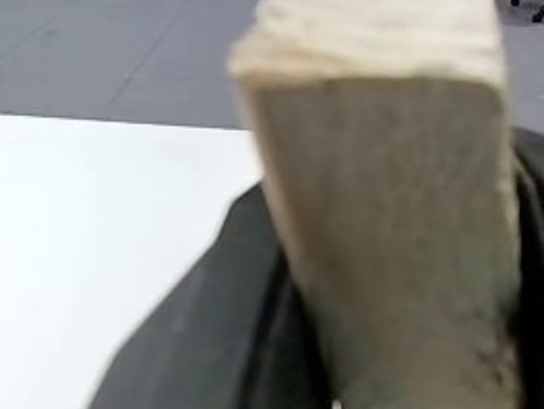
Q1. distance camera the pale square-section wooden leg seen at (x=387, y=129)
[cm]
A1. 5.8cm

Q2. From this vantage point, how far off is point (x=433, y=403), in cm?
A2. 7.4cm

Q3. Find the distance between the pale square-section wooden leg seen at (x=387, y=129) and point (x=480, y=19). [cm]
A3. 1.6cm

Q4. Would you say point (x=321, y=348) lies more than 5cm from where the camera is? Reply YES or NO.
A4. YES

